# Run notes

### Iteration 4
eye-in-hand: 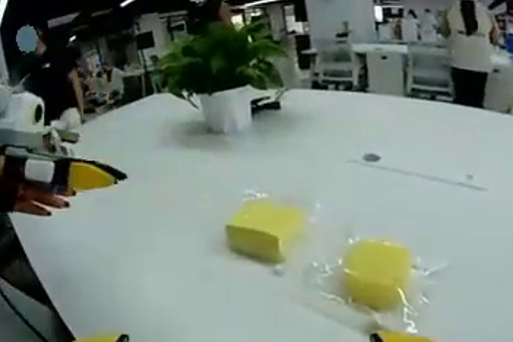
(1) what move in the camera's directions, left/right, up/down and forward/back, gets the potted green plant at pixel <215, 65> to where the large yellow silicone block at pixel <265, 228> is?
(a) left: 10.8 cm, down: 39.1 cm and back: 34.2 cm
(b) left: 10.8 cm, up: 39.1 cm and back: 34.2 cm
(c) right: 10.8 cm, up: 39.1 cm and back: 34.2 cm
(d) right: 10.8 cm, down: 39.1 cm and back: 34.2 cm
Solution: d

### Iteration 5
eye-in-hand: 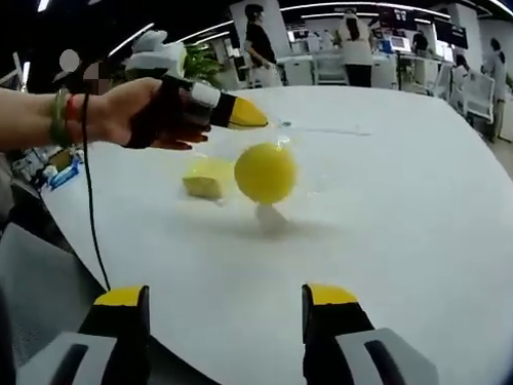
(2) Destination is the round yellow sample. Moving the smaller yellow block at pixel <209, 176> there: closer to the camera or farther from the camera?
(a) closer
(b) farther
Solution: a

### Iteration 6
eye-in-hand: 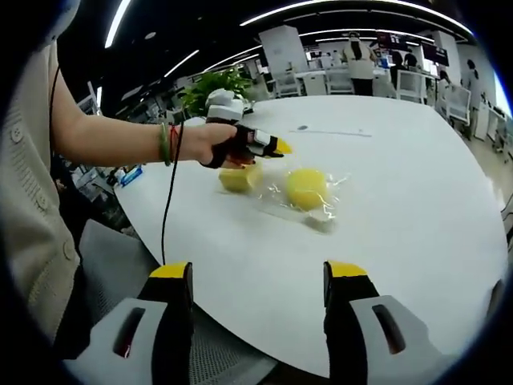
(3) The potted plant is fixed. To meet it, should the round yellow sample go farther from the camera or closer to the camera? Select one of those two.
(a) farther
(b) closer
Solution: a
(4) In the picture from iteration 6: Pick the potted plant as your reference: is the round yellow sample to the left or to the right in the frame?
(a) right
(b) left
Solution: a
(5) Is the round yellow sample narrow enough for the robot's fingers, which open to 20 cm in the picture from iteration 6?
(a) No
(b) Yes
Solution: b
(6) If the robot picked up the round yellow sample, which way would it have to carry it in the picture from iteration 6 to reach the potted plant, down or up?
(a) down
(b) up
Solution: b
